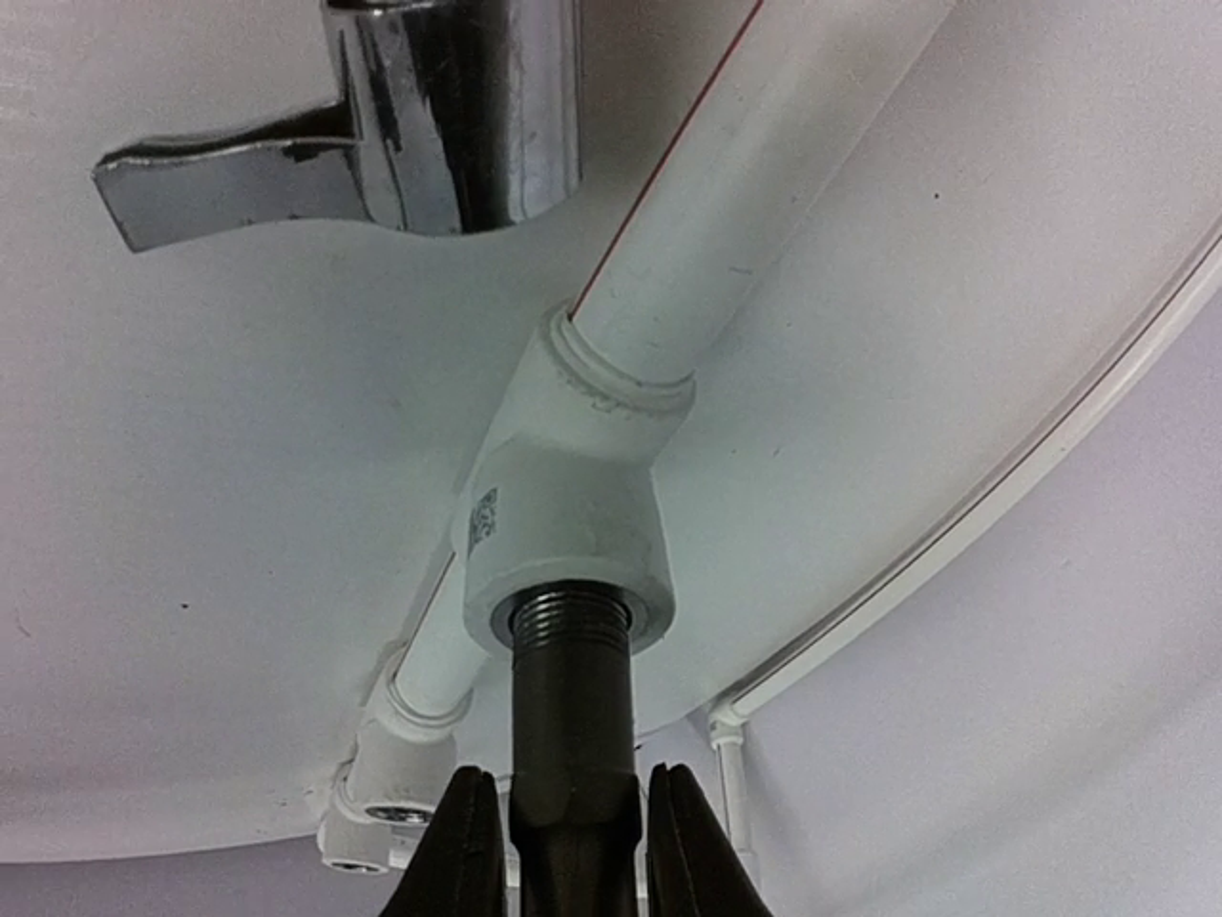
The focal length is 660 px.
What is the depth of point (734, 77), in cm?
8.3
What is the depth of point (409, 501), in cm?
16.0
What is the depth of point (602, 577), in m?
0.105
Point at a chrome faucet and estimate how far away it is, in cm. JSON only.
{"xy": [447, 138], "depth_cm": 6.8}
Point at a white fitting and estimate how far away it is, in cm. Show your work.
Position in the image: (562, 482)
Edges: (475, 477), (654, 493)
Size in pixels = sqrt((654 - 475)^2 + (493 - 477)^2) = 180 px
Actual size ≈ 3.4 cm
Depth = focal length * actual size / size in pixels = 660 * 3.4 / 180 = 12.5 cm
